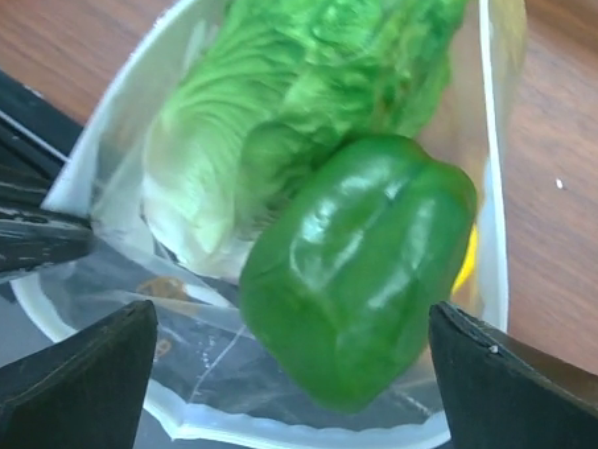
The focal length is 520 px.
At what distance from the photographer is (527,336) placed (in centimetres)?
37.9

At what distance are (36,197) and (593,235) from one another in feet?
1.154

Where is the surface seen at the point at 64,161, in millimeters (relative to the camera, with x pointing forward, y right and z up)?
(401, -182, 48)

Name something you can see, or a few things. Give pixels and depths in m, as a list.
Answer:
- pepper (357, 268): 0.167 m
- lettuce (297, 83): 0.193 m

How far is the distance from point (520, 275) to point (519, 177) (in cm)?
7.0

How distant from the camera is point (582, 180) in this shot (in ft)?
1.147

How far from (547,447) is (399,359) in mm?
88

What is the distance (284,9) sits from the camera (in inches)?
7.69

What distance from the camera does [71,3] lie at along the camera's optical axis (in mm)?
374

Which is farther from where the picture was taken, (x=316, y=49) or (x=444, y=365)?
(x=316, y=49)

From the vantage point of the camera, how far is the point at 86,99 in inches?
15.28

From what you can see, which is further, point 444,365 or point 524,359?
point 444,365

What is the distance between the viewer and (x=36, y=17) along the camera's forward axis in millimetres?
380

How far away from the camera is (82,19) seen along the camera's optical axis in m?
0.375

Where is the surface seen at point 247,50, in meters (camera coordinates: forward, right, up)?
(0.201, -0.020, 0.066)

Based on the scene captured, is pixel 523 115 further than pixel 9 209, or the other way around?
pixel 523 115

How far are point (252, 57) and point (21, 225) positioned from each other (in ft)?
0.369

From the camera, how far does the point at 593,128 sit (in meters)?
0.341
